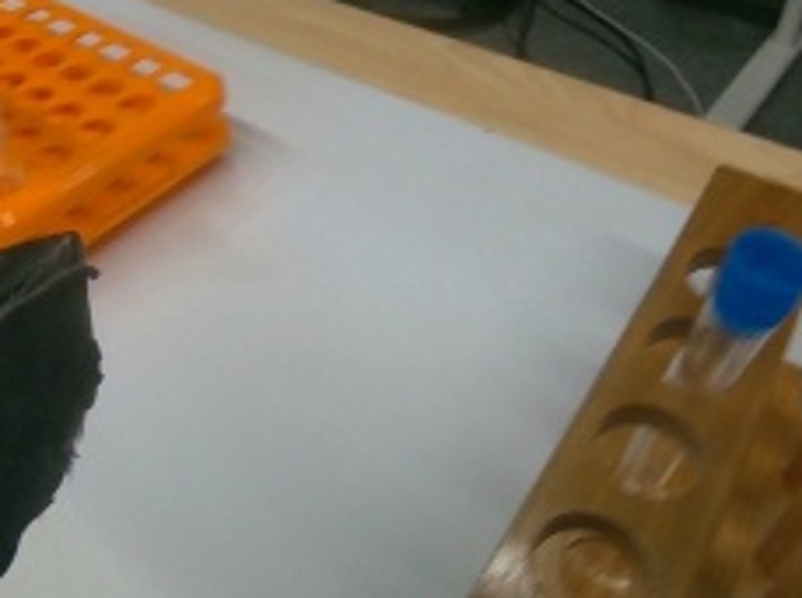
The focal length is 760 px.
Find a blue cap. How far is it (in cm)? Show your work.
Location: (765, 274)
Endpoints: (736, 333), (786, 233)
Apparent span = sqrt((786 - 736)^2 + (333 - 233)^2) = 112 px
Physical span: about 2.2 cm
Depth = focal length * physical span / apparent span = 760 * 2.2 / 112 = 14.9 cm
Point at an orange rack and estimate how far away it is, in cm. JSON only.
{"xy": [110, 106], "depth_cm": 33.4}
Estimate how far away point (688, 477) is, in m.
0.161
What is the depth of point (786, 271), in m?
0.146
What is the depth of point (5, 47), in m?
0.378
